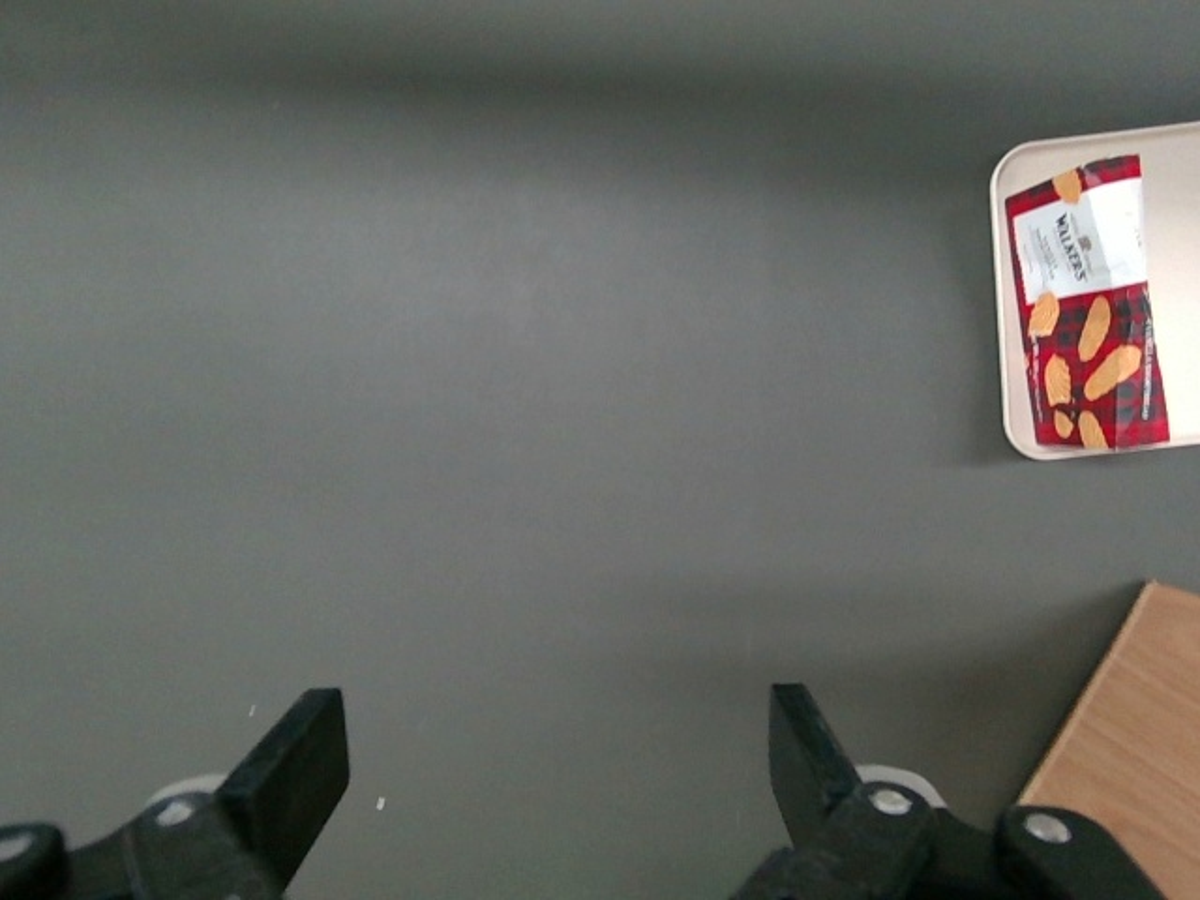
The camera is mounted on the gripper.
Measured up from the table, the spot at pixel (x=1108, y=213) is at 102 millimetres.
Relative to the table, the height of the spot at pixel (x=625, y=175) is 0 millimetres.
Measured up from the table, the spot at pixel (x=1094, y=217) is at 99 millimetres.
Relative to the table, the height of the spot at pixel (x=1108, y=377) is 88 millimetres.
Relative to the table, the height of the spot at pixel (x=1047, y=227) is 51 millimetres.
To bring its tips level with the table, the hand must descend 487 millimetres.
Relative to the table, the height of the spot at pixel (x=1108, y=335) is 84 millimetres.
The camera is 644 millimetres above the table.
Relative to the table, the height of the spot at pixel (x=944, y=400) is 0 millimetres.
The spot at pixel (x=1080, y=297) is 63 millimetres above the table.
